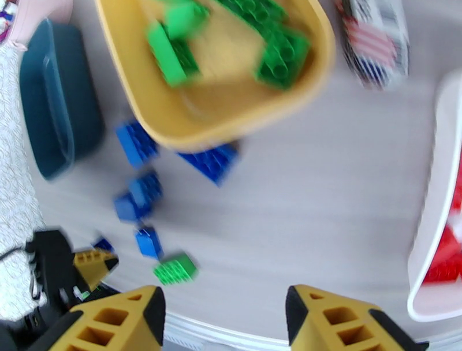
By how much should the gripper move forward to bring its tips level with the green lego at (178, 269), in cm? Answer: 15.4 cm.
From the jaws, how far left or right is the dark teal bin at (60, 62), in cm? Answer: Maybe 21.2 cm left.
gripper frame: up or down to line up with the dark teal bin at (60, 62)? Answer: Go up.
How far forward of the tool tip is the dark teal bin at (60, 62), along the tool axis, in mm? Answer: It's 200 mm.
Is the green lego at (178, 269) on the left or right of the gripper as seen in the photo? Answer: Easy: left.
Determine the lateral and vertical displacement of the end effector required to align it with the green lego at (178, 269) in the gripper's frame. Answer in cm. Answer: Move the gripper 6.8 cm left and 15.9 cm down.
